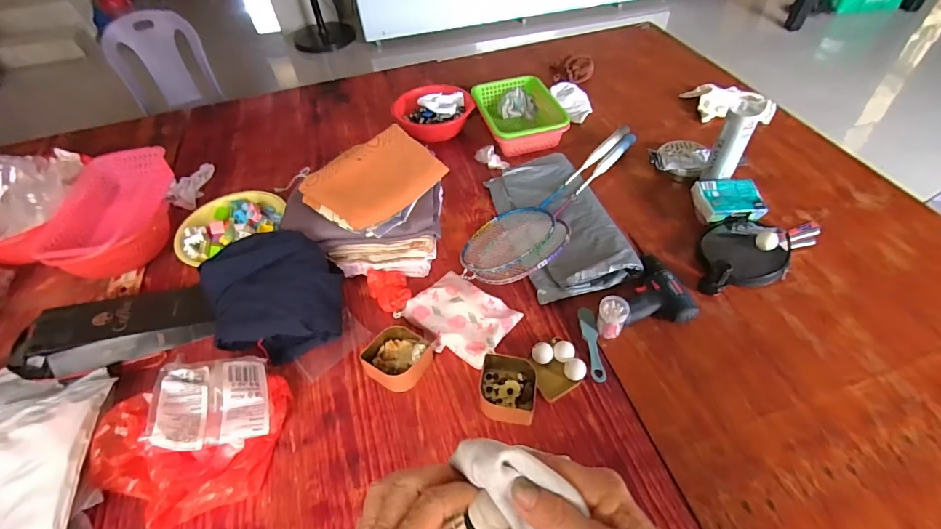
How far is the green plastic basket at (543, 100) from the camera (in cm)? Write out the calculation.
Opposite edges: (470, 91), (570, 122)
Physical size ≈ 31.2 cm
Size in pixels = √((570 - 470)² + (122 - 91)²) = 105 px
Focal length ≈ 440 px
Depth = focal length · physical size / size in pixels = 440 · 31.2 / 105 = 130.7 cm
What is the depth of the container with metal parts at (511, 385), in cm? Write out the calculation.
Opposite edges: (507, 355), (507, 423)
Physical size ≈ 12.0 cm
Size in pixels = 423 - 355 = 68 px
Depth = focal length · physical size / size in pixels = 440 · 12.0 / 68 = 77.6 cm
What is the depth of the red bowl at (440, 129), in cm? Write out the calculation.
Opposite edges: (390, 108), (475, 108)
Physical size ≈ 26.1 cm
Size in pixels = 475 - 390 = 85 px
Depth = focal length · physical size / size in pixels = 440 · 26.1 / 85 = 135.1 cm
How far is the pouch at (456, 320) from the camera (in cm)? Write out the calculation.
Opposite edges: (412, 297), (494, 350)
Physical size ≈ 19.8 cm
Size in pixels = √((494 - 412)² + (350 - 297)²) = 98 px
Depth = focal length · physical size / size in pixels = 440 · 19.8 / 98 = 88.9 cm
